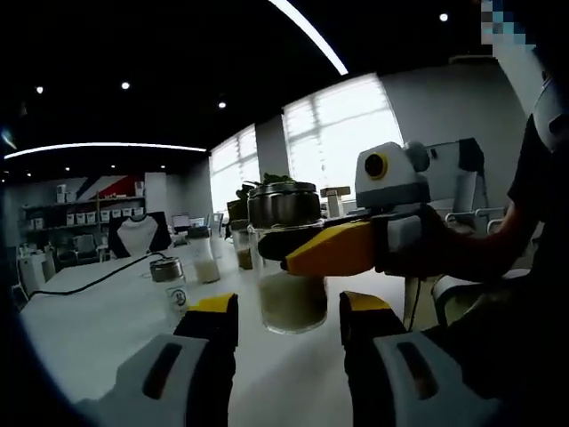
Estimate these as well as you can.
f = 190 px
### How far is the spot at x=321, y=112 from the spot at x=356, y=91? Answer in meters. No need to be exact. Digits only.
0.6

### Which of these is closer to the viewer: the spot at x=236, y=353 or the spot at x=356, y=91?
spot at x=236, y=353

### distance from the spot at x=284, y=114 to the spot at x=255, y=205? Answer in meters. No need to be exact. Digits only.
3.2

